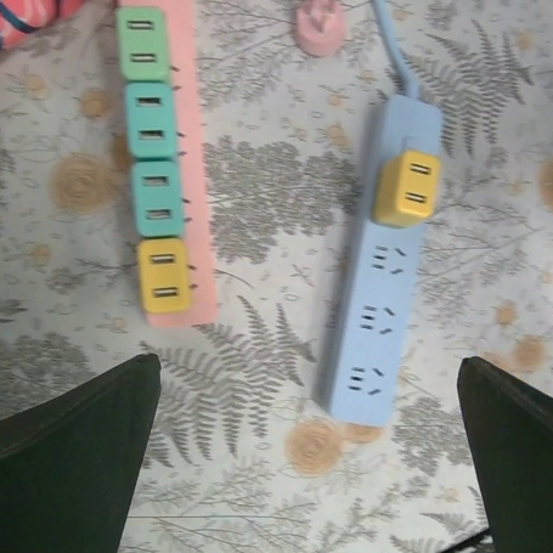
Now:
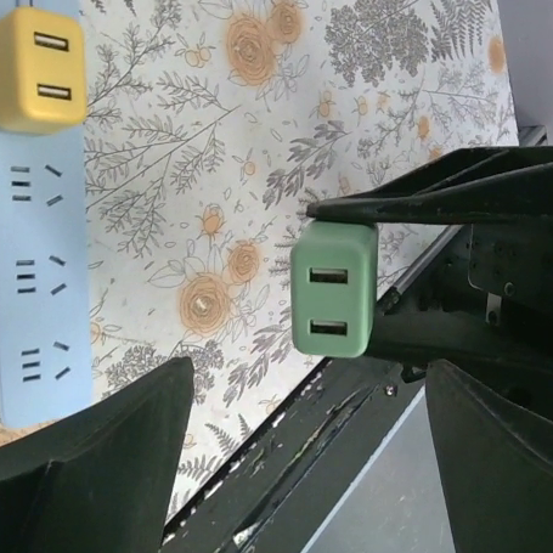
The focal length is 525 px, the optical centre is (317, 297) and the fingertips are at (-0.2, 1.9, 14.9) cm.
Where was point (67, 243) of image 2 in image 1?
[398, 302]
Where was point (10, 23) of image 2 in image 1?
[398, 159]
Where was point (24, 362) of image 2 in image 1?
[353, 375]
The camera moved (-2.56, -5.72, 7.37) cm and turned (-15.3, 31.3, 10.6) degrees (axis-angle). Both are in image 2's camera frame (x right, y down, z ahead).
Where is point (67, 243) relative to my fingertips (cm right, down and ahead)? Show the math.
Same point in image 1: (398, 302)
Lens distortion: small
Corrected for the turn = (398, 302) rotated by (15.3, -31.3, -10.6) degrees = (81, 163)
Parallax in y = 163 - 243 = -80 px
Pixels from centre = 163 - 297 = -134 px
Depth = (focal length · move down - pixels from centre · move ahead) / parallax = (525 · (-5.72) - (-134) · 7.37) / (-80) = (-3003 - (-987.58)) / (-80) = -2015.42 / (-80) = 25.2 cm
Right of the camera = (x - centre x) · depth / focal length = (67 - 317) · 25.2 / 525 = -12.0 cm
Down from the camera = (y - centre y) · depth / focal length = (243 - 297) · 25.2 / 525 = -2.6 cm
From the fingertips = (right, down, depth) - fingertips = (-12.0, -2.6, 25.2) - (-0.2, 1.9, 14.9) = (-11.8, -4.5, 10.3) cm
Between the fingers? no
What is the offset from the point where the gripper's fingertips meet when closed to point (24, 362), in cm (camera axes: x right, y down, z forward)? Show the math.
Same point in image 1: (353, 375)
Lens distortion: small
Corrected for the turn = (353, 375) rotated by (15.3, -31.3, -10.6) degrees = (48, 252)
Parallax in y = 252 - 362 = -110 px
Pixels from centre = 252 - 297 = -45 px
Depth = (focal length · move down - pixels from centre · move ahead) / parallax = (525 · (-5.72) - (-45) · 7.37) / (-110) = (-3003 - (-331.65)) / (-110) = -2671.35 / (-110) = 24.3 cm
Right of the camera ≈ -13.7 cm
Down from the camera ≈ 3.1 cm
From the fingertips = (right, down, depth) - fingertips = (-13.7, 3.1, 24.3) - (-0.2, 1.9, 14.9) = (-13.5, 1.2, 9.4) cm
Between the fingers? no
